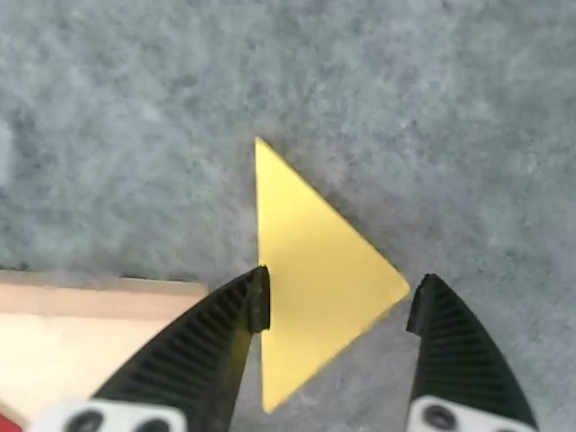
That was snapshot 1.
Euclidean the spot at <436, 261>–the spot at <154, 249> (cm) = 9.5
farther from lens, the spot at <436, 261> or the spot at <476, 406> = spot at <436, 261>
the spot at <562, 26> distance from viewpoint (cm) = 12.2
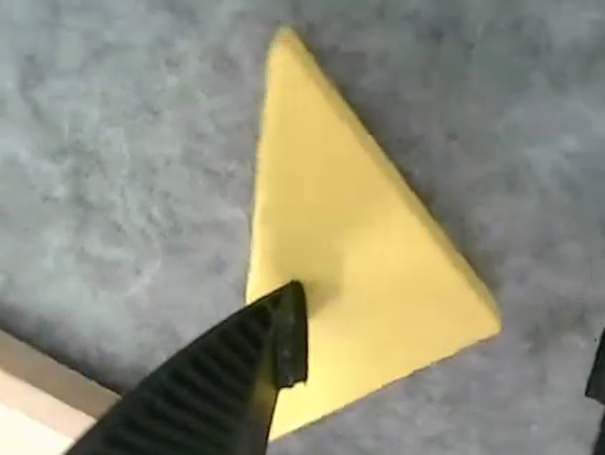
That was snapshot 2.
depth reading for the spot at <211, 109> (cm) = 11.5
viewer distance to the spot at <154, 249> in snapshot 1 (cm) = 12.8
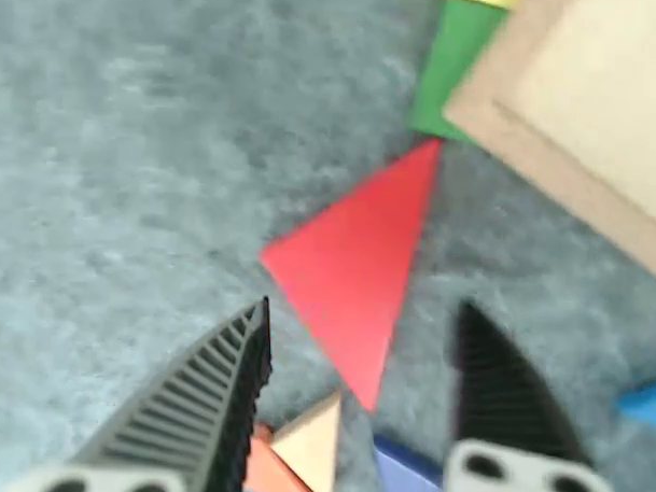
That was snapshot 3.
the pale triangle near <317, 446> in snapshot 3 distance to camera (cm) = 17.6
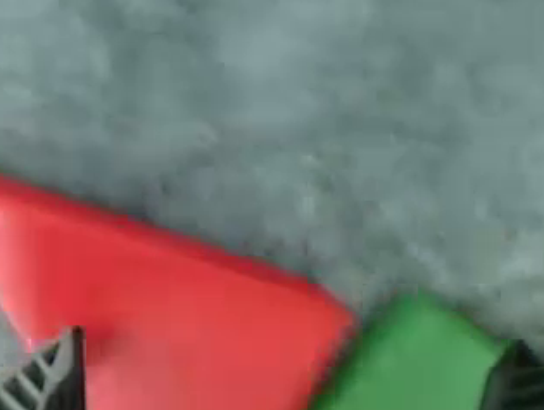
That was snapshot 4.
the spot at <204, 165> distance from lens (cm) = 11.9
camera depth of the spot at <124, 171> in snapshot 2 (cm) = 12.4
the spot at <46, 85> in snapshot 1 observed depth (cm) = 11.0
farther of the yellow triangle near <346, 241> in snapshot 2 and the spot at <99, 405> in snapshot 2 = spot at <99, 405> in snapshot 2
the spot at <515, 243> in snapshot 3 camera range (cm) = 15.8
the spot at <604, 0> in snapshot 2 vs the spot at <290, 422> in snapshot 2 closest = spot at <604, 0> in snapshot 2
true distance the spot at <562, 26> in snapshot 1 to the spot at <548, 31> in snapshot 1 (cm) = 0.5
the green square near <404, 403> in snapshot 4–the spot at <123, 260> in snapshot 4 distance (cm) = 5.4
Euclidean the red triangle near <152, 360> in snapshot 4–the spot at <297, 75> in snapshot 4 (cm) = 4.9
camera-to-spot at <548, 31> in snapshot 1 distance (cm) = 12.2
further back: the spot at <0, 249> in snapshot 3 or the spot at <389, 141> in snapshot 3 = spot at <0, 249> in snapshot 3
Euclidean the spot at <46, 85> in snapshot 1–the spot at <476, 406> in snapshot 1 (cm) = 12.9
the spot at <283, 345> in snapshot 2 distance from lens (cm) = 11.4
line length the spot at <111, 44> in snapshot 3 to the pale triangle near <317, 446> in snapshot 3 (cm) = 15.6
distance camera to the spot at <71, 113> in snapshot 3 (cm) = 17.1
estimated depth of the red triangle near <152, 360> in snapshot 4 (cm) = 12.1
